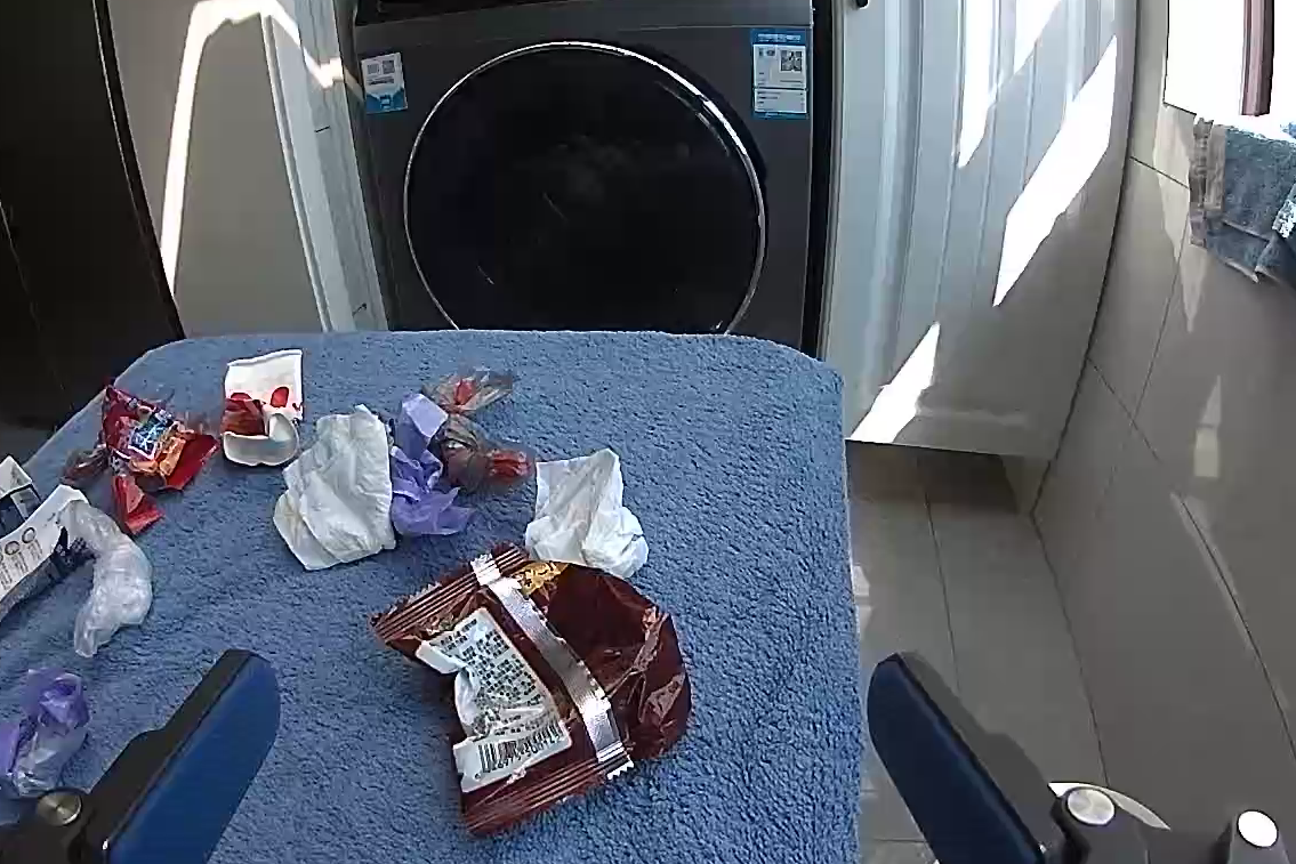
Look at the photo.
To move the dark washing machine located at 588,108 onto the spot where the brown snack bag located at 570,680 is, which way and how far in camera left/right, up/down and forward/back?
Left: 1.9 centimeters; down: 49.3 centimeters; back: 52.8 centimeters.

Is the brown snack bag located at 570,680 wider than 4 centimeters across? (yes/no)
Yes.

